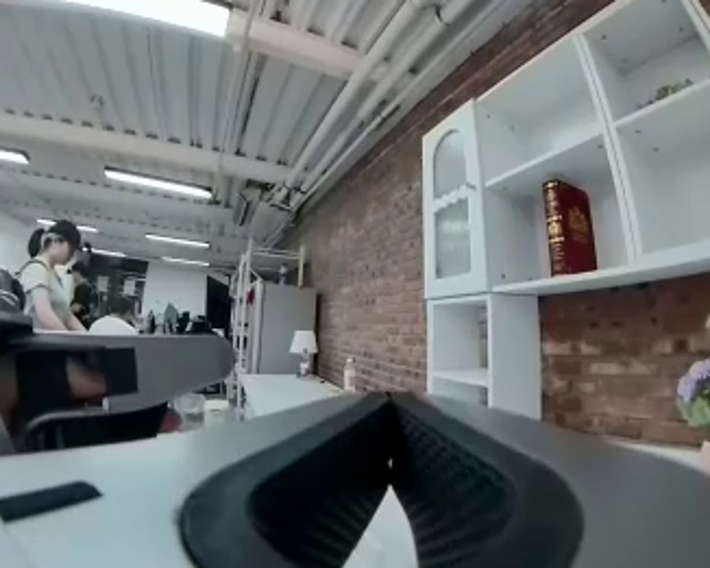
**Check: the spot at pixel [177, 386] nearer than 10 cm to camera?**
No

